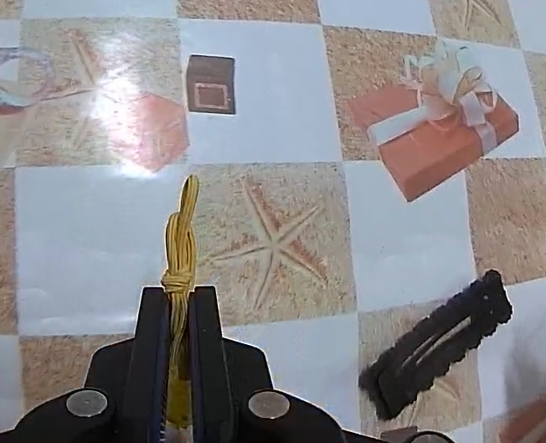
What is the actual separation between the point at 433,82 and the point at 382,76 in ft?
0.099

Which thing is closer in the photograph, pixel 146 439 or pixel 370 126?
pixel 146 439

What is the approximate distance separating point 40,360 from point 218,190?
94 mm

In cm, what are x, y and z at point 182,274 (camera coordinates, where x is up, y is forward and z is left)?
(-1.3, 12.9, 2.2)

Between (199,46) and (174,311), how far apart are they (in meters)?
0.131

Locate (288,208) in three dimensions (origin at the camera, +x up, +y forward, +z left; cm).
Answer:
(0.5, 20.9, -0.6)

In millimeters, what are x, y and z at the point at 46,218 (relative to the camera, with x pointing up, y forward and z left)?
(0, 179, 83)

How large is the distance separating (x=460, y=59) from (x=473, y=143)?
0.148ft

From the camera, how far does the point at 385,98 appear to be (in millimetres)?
231

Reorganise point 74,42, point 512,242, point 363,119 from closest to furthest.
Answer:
point 74,42 < point 363,119 < point 512,242

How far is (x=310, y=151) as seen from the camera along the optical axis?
21.5cm

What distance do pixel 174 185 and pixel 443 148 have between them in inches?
5.08

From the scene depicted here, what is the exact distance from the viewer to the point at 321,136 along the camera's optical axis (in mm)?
218

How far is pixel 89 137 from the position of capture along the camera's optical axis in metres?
0.187

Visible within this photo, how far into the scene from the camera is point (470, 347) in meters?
0.227

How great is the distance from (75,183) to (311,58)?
0.115m

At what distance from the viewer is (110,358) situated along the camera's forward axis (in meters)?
0.095

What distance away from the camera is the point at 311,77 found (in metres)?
0.220

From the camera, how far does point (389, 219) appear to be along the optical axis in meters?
0.224

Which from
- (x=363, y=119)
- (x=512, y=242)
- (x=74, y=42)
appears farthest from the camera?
(x=512, y=242)

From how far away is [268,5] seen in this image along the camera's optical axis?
8.63 inches

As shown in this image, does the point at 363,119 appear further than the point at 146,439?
Yes

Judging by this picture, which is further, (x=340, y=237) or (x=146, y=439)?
(x=340, y=237)
